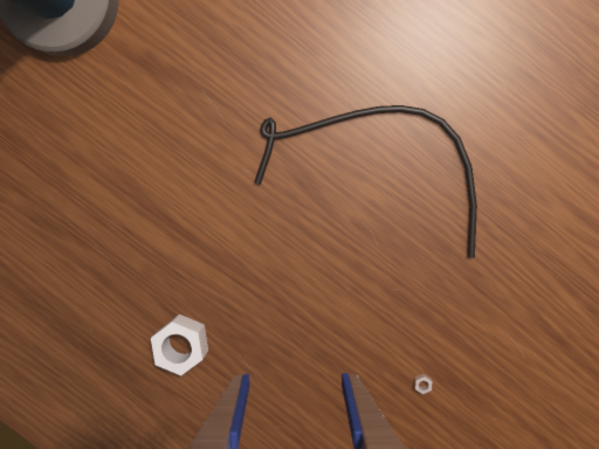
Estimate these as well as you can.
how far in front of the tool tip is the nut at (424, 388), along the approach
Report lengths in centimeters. The nut at (424, 388): 25.7 cm.
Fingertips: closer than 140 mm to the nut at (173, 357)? no
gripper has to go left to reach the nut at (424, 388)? no
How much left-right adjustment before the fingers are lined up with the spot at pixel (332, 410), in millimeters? From here, 31 mm to the right.
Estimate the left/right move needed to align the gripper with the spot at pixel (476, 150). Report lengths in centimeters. 13.9 cm to the right to line up with the spot at pixel (476, 150).
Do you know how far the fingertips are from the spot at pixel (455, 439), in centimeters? Something like 33.9 cm.
